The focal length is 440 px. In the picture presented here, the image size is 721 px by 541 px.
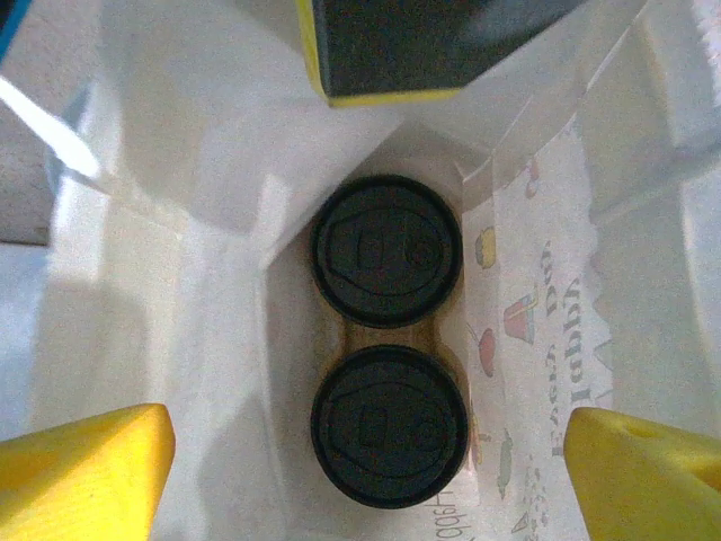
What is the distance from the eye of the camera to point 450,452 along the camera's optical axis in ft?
0.756

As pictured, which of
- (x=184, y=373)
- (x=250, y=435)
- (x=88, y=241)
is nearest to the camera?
(x=88, y=241)

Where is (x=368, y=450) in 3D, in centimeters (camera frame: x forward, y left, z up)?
(23.4, -0.5, -9.7)

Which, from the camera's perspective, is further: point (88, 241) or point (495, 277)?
point (495, 277)

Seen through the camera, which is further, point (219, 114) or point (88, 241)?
point (219, 114)

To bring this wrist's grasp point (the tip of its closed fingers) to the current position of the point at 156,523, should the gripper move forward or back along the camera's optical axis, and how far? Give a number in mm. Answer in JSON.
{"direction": "forward", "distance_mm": 39}

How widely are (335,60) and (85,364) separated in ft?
0.308

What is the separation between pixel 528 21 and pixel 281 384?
22.8 cm

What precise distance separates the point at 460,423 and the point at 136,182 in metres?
0.195

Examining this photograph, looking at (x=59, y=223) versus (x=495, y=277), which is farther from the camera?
(x=495, y=277)

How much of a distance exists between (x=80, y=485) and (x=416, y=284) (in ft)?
0.626

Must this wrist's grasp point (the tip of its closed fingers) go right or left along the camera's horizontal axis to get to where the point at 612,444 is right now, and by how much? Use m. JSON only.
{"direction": "right", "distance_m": 0.043}

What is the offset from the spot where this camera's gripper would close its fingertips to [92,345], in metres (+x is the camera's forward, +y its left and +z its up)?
(0.018, 0.070, 0.015)

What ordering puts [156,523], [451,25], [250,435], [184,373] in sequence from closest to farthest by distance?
[451,25] → [156,523] → [184,373] → [250,435]

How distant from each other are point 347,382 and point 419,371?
0.131 feet

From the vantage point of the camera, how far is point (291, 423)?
0.876ft

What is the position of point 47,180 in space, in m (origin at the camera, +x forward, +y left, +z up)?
(0.399, 0.287, 0.082)

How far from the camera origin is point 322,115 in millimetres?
192

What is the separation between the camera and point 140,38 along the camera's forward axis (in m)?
0.116

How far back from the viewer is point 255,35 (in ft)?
0.426

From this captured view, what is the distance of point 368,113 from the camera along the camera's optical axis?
0.662 ft

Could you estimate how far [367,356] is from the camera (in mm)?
249

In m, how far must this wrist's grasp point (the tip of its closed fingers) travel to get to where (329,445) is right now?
0.156

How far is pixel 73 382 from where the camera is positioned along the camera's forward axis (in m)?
0.105

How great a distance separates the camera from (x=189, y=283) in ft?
0.539

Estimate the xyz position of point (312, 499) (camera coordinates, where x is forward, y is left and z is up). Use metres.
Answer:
(0.253, 0.028, -0.134)
